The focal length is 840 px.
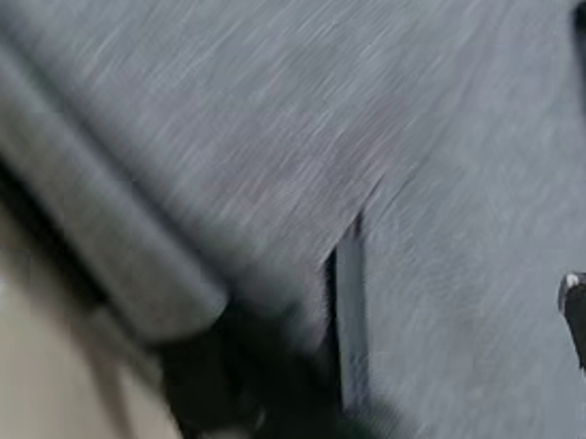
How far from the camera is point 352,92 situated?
0.137 meters

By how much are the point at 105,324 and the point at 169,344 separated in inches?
0.58

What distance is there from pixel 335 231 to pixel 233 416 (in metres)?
0.034

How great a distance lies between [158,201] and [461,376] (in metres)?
0.072

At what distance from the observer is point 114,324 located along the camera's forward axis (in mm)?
138

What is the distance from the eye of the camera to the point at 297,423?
5.49 inches

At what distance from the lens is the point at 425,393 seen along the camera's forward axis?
0.483 ft

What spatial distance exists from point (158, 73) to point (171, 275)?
2.8cm

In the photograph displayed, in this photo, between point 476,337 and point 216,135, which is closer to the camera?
point 216,135

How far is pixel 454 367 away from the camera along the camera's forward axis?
0.155 meters

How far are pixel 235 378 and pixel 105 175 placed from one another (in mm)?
42

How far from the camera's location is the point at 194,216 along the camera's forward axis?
0.114 meters

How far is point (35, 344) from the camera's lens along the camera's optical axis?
126 mm

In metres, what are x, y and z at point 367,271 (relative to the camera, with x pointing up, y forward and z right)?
(-0.009, 0.138, 0.012)

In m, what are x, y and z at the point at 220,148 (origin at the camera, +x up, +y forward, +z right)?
(0.010, 0.117, -0.010)

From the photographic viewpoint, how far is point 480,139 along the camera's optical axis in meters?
0.171

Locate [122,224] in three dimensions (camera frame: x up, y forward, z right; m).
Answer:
(-0.001, 0.113, -0.023)

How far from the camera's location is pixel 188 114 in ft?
0.373

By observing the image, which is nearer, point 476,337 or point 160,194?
point 160,194

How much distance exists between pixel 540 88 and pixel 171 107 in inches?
4.51
